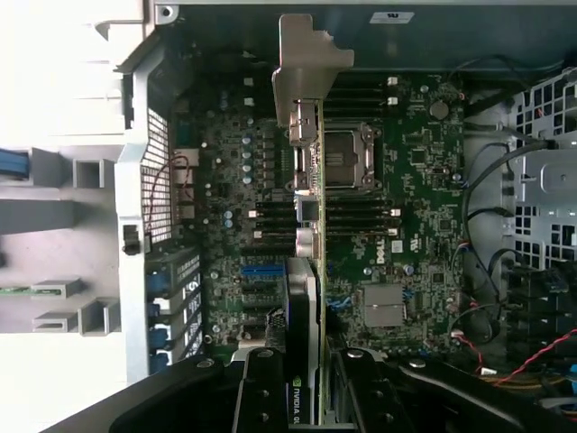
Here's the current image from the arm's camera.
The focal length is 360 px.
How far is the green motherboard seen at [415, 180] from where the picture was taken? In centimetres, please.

About 38.3 cm

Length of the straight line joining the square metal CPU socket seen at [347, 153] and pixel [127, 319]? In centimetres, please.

About 26.1 cm

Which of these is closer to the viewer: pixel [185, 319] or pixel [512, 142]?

Pixel [185, 319]

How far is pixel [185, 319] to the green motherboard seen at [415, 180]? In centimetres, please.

About 27.2 cm

